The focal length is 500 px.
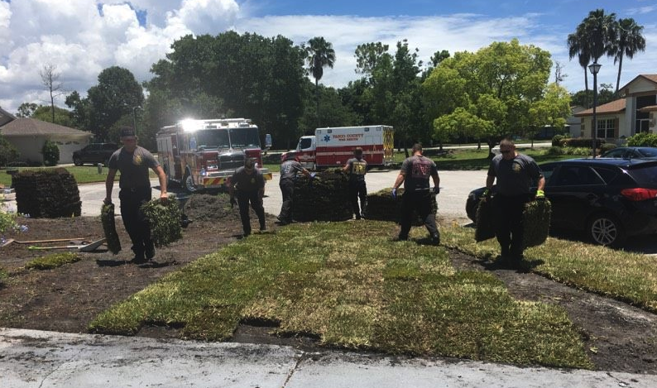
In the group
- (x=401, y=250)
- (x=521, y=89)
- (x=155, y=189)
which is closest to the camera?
(x=401, y=250)

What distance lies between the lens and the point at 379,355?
156 inches

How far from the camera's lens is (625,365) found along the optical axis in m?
3.70

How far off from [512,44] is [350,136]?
40.0 feet

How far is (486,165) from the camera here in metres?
32.4

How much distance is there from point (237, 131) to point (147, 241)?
1087 cm

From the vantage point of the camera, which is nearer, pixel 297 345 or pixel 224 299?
pixel 297 345

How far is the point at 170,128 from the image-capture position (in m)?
19.8

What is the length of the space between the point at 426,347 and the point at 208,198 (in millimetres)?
9500

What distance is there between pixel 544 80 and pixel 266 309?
3096cm

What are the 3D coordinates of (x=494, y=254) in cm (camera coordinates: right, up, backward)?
(240, -87, -723)

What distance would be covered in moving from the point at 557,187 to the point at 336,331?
6.04 meters

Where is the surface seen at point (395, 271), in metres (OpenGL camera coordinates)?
(0.83, -0.97, -6.25)

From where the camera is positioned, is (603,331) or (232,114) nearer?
(603,331)

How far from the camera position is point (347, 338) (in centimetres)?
418

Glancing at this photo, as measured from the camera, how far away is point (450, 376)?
3.57 meters

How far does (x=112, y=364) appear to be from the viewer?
388 centimetres

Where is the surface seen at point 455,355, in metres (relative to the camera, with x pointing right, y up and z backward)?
(0.99, -1.26, -3.89)

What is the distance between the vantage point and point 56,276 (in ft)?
20.8

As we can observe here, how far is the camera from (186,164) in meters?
18.3

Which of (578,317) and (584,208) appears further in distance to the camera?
(584,208)

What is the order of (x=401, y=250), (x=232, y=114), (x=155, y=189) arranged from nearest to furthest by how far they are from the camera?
(x=401, y=250)
(x=155, y=189)
(x=232, y=114)

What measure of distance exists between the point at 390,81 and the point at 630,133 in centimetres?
2078
